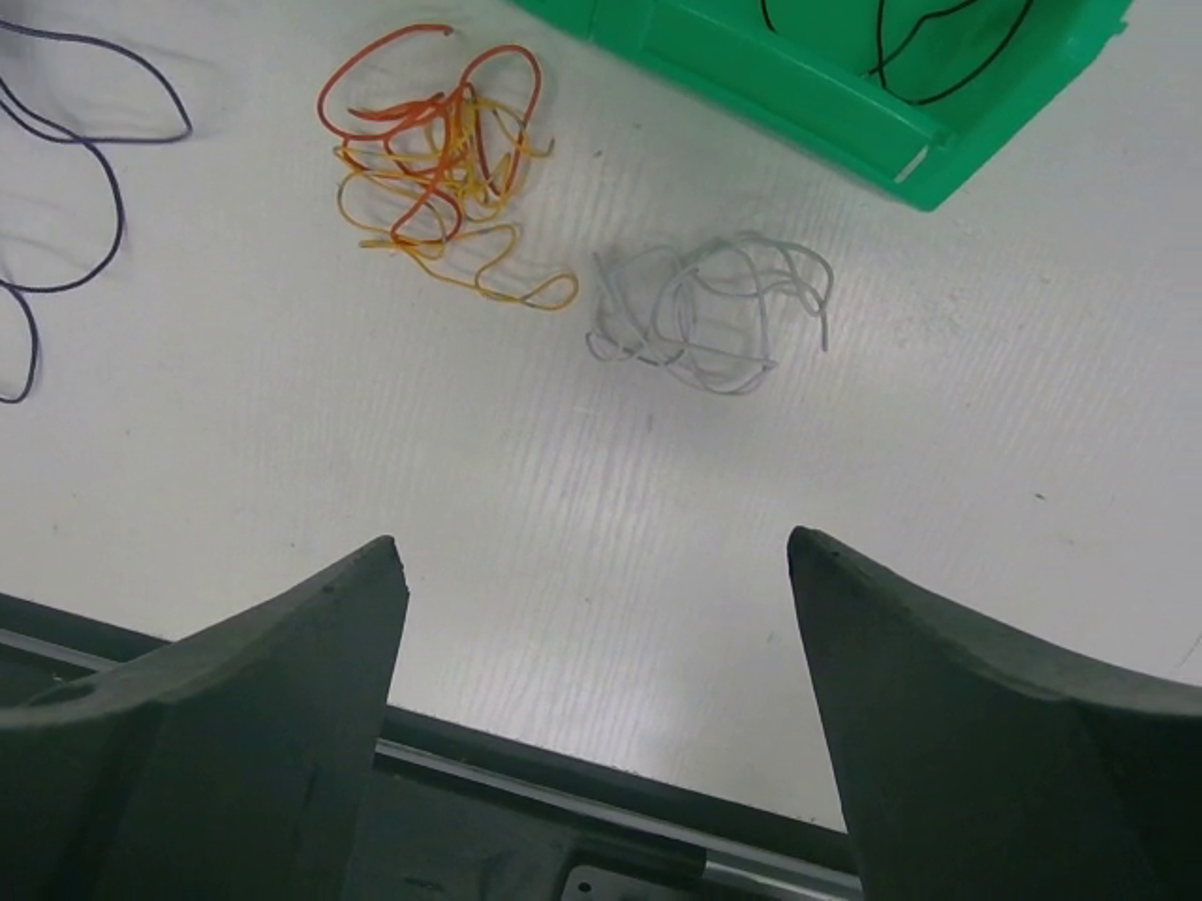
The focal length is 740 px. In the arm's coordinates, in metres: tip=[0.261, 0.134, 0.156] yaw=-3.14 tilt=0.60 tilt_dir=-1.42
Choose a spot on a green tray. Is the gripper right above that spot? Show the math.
Green tray: pixel (799, 79)
Where the gripper would land: (637, 400)
Gap right in the image ≈ 0.049 m
Gap up in the image ≈ 0.105 m
Image right, in the arm's axes = (cos(yaw), sin(yaw)) = (cos(-3.14), sin(-3.14)) = (-1.000, -0.002)
Image up, in the arm's axes = (-sin(yaw), cos(yaw)) = (0.002, -1.000)
Move = gap right × image right + gap up × image up = 0.049 × (-1.000, -0.002) + 0.105 × (0.002, -1.000) = (-0.049, -0.105) m
Goal = tip + move = (0.261, 0.134) + (-0.049, -0.105) = (0.212, 0.029) m
Length of the move = √((-0.049)² + (-0.105)²) = 0.116 m
Lined up (within 0.02 m)? 0.116 ≥ 0.02, so no
